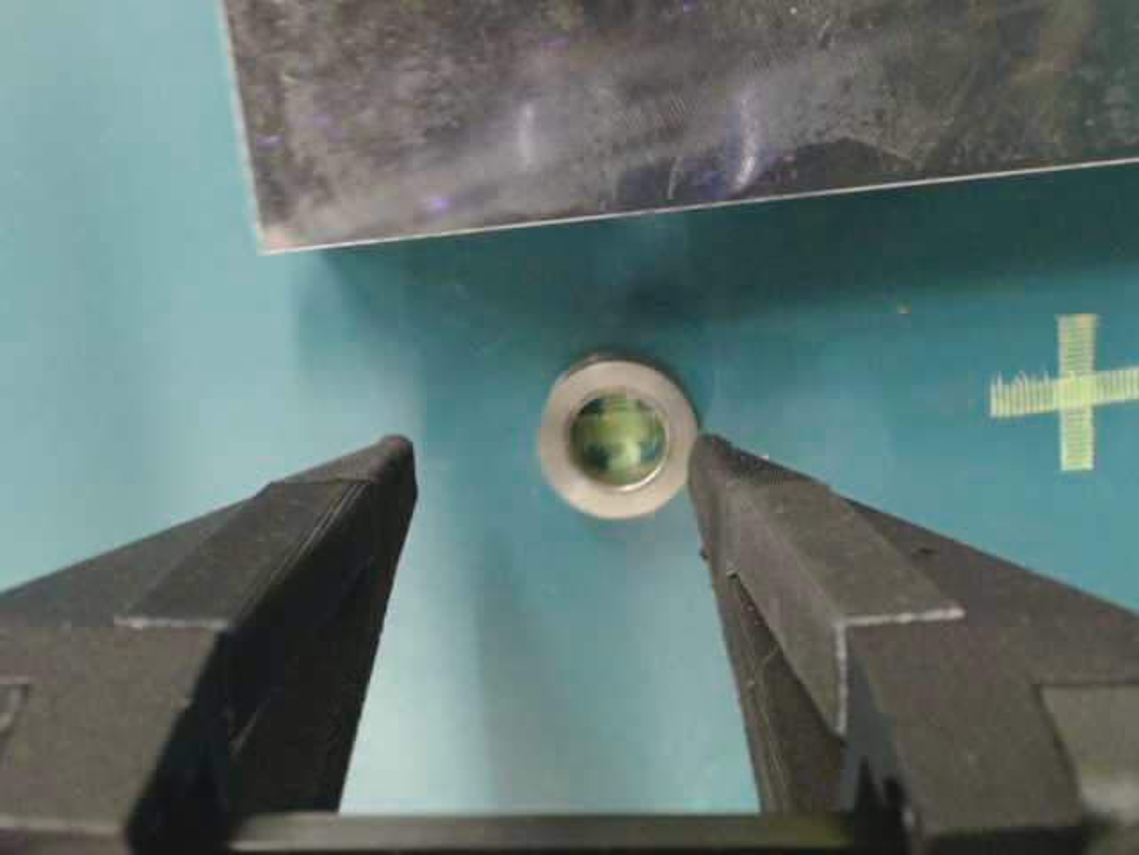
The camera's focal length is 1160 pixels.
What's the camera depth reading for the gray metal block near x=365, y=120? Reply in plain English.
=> About 15.1 centimetres from the camera.
